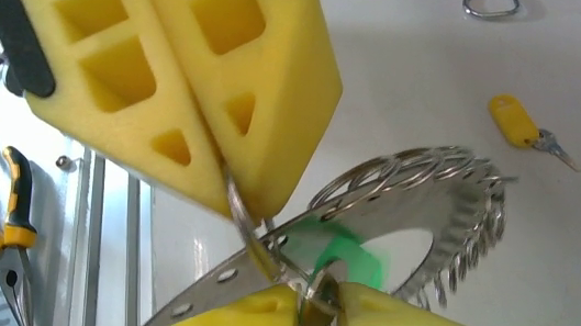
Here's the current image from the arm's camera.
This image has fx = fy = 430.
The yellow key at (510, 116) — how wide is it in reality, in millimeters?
23 mm

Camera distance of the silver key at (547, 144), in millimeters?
299 mm

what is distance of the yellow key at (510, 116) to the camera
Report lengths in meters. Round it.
0.31 m

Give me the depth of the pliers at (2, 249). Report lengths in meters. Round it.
0.30 m

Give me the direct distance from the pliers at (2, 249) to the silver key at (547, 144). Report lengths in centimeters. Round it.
39 cm

